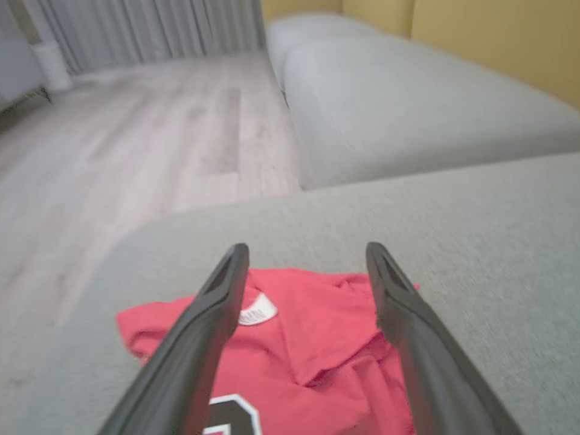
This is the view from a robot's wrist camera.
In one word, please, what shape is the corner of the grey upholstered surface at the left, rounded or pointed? Rounded
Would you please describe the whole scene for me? A crumpled red cloth lies on a grey upholstered surface, with two dark gripper fingers reaching in over it. Behind it are a paler grey cushioned section and a yellow area at the top right. On the left, a pale wood-grain floor leads back to a grey curtain.
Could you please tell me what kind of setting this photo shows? It shows an indoor room that looks like a living area, with soft upholstered furniture.
Roughly how far is the pale wood-grain plank floor near (132, 150) from the surface at (458, 312) in the actual scene? (in m) About 1.57 m
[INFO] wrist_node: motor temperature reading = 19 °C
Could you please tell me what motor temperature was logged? The logged motor temperature was 19 °C.
Which one is more distant from the lens: the surface at (287, 285) or the pale wood-grain plank floor near (132, 150)? The pale wood-grain plank floor near (132, 150)
